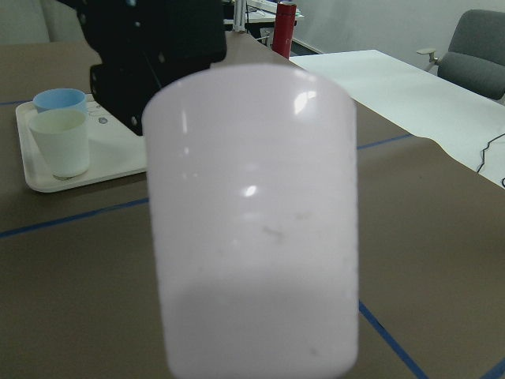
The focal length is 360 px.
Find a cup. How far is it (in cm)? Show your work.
Position in the image: (58, 130)
Opposite edges: (52, 110), (81, 172)
Size in pixels = sqrt((81 - 52)^2 + (172 - 110)^2) = 68 px
Real size: about 10.0 cm
Depth = focal length * real size / size in pixels = 360 * 10.0 / 68 = 52.9 cm
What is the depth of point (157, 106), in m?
0.126
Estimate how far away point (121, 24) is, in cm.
18.8
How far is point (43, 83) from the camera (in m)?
0.820
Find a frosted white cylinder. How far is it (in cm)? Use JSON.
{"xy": [251, 142], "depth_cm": 11.1}
